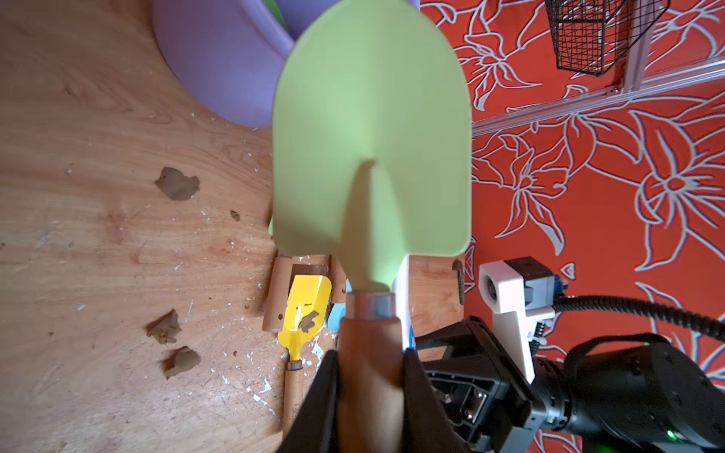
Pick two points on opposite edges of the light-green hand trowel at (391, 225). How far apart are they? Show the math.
Real span: about 6.4 cm
Edge pixels: (274, 225), (469, 225)
Span in the image = 469 - 274 = 195 px
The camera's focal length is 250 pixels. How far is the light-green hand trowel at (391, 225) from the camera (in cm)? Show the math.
Distance from the camera = focal length * real span / span in the image = 250 * 6.4 / 195 = 8.2 cm
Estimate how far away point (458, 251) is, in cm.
8.4
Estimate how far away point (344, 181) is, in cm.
8.2
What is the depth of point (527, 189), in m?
0.78
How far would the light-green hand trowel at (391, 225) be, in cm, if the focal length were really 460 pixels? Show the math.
Distance from the camera = focal length * real span / span in the image = 460 * 6.4 / 195 = 15.1 cm
